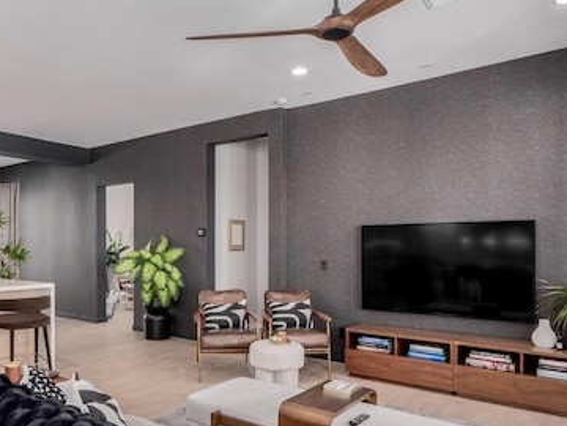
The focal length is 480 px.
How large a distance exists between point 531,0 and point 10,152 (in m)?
5.64

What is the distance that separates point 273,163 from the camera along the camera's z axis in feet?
18.1

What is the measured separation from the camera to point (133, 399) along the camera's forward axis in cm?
361

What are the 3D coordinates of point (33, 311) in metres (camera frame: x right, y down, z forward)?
(-2.23, 0.88, 3.98)

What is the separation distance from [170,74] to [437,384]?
11.5 feet

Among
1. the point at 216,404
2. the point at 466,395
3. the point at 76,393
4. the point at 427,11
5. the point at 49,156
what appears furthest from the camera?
the point at 49,156

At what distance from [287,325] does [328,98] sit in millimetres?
2383

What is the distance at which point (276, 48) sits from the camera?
382cm

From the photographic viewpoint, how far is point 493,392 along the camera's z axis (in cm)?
399

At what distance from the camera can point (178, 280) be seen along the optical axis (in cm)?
595

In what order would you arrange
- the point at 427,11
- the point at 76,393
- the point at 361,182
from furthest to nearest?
the point at 361,182 > the point at 427,11 > the point at 76,393

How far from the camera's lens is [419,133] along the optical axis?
482 centimetres

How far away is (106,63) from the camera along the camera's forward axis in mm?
3888

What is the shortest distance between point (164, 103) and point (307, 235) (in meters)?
2.10

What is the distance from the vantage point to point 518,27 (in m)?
3.78

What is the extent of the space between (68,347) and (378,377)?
3.51 metres

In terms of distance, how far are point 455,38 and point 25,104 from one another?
403 cm

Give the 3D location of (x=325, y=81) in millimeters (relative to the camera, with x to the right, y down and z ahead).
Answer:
(354, -1210, 4701)

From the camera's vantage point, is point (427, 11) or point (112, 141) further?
point (112, 141)

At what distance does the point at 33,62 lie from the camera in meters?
3.74

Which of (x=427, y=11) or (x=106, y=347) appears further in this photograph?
(x=106, y=347)

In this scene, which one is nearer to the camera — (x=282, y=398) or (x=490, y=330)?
(x=282, y=398)

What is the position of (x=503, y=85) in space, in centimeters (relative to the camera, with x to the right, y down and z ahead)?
(180, -105, 448)
